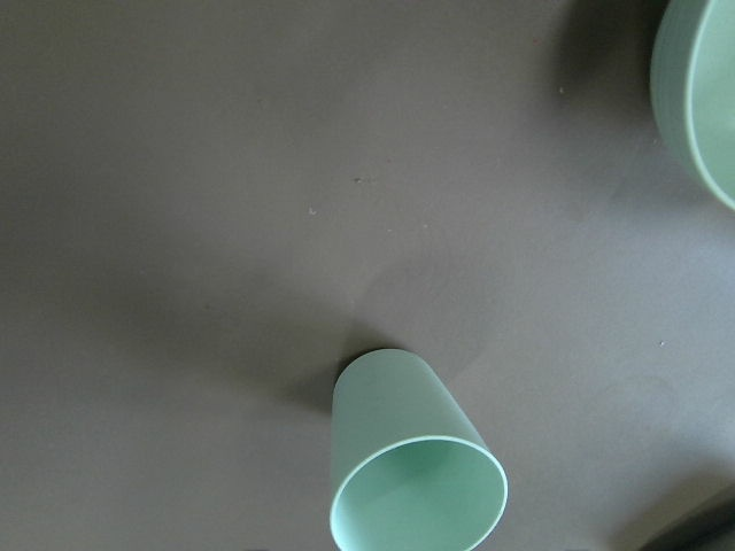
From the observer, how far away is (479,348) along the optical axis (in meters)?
0.295

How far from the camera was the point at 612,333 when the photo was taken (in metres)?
0.307

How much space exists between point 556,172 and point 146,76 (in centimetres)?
19.0

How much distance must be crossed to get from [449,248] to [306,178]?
0.262 ft

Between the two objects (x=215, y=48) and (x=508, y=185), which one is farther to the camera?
(x=508, y=185)

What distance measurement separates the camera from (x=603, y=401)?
0.327 m

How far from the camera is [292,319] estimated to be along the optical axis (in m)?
0.269

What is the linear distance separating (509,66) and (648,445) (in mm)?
265

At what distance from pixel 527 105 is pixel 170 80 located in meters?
0.156

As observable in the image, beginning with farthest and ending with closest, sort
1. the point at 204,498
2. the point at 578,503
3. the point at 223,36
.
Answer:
the point at 578,503
the point at 204,498
the point at 223,36

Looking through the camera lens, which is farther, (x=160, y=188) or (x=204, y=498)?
(x=204, y=498)

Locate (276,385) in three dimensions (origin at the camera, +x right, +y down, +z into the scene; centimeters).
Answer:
(-4.9, 5.9, 28.3)

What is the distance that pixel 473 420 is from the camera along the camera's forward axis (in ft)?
1.037

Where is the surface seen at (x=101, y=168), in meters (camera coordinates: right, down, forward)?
(-0.113, -0.045, 0.225)

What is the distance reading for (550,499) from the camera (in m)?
0.355

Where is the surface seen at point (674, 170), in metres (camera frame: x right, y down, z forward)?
(0.156, -0.053, 0.270)

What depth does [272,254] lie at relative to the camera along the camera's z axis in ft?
0.830

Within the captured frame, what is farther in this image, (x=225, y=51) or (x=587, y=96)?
(x=587, y=96)

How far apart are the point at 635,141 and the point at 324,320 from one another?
0.584 feet

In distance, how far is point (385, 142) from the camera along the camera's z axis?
24.0 centimetres

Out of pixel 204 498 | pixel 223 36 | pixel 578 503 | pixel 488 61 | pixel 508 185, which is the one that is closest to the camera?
pixel 223 36

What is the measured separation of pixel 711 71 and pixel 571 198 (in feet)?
0.273

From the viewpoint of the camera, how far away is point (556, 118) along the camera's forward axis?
24.9cm
